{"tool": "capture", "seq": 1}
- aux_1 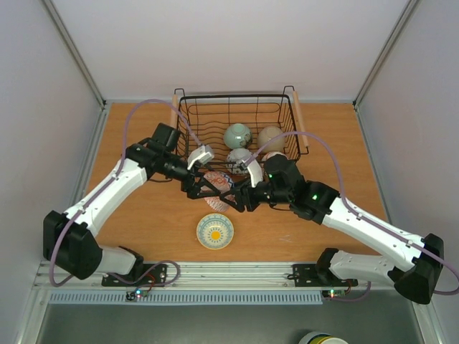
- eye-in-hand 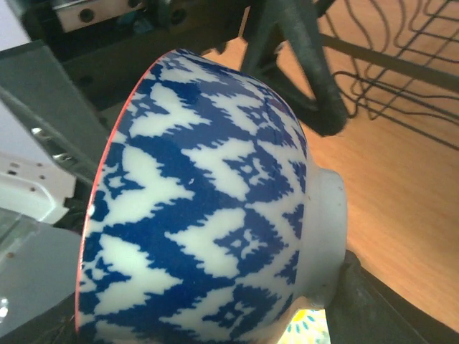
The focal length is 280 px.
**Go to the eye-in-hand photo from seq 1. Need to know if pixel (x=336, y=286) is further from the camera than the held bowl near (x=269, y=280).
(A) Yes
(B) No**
A

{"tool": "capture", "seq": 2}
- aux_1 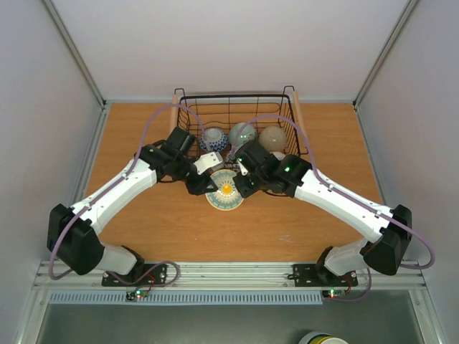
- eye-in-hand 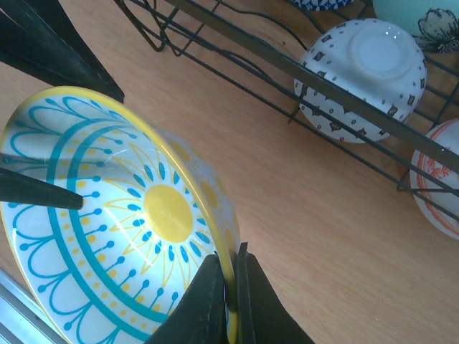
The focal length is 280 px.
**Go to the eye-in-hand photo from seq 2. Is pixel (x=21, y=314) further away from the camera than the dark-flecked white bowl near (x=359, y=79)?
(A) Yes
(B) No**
A

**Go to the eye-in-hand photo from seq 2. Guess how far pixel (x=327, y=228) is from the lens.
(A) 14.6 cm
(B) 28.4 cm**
B

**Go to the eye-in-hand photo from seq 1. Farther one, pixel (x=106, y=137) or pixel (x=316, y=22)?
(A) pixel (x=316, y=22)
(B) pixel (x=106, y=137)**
A

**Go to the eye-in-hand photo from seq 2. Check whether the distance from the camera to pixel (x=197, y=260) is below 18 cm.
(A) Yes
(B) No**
A

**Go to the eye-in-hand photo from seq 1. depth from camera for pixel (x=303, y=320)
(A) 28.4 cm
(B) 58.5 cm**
A

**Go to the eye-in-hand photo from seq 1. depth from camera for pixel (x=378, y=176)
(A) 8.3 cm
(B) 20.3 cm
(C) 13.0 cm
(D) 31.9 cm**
D

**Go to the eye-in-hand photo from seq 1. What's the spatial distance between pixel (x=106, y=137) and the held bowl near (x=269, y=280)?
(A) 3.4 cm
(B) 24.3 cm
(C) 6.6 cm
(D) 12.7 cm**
C

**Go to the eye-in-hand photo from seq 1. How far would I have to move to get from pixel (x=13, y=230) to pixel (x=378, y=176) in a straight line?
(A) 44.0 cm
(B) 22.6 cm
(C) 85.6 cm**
C

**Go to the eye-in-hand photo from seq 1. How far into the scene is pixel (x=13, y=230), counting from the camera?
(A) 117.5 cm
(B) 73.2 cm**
B

